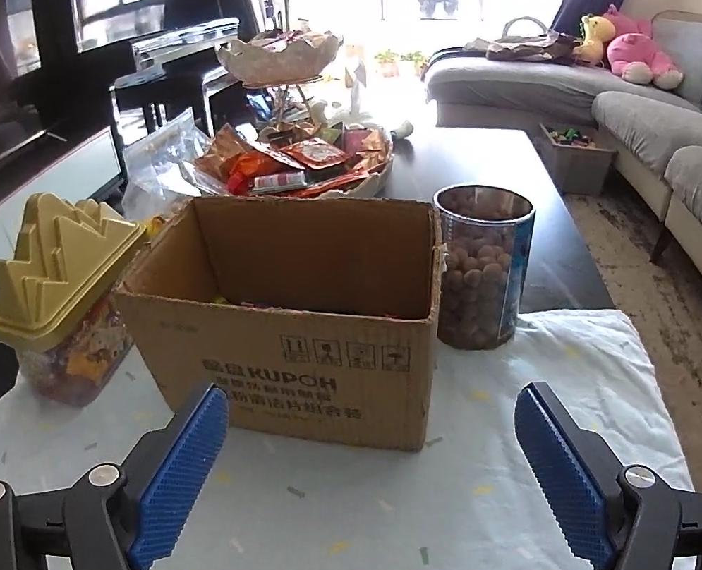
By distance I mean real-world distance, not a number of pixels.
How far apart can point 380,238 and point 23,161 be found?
1625mm

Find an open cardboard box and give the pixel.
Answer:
(295, 330)

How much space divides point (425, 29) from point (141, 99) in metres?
2.873

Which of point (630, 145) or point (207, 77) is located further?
point (207, 77)

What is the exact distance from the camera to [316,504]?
303mm

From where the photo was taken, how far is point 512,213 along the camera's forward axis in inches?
15.94

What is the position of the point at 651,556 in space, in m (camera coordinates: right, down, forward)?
(0.048, 0.046, 0.048)

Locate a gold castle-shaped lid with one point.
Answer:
[63, 267]

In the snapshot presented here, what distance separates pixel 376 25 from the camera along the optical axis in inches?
143.24

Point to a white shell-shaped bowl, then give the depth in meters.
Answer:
[295, 164], 0.557 meters

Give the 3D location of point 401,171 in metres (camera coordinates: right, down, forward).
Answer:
(0.094, -0.214, 0.797)

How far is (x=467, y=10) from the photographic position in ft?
11.166

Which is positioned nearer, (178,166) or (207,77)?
(178,166)

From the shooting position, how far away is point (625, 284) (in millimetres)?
1089

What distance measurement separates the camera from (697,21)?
1445 millimetres

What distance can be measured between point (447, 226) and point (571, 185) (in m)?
1.430

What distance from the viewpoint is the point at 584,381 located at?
37.0cm

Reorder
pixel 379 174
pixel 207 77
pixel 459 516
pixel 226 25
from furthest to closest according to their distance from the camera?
pixel 226 25 → pixel 207 77 → pixel 379 174 → pixel 459 516

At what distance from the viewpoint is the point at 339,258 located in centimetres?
40.1

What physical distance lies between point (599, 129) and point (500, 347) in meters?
1.594
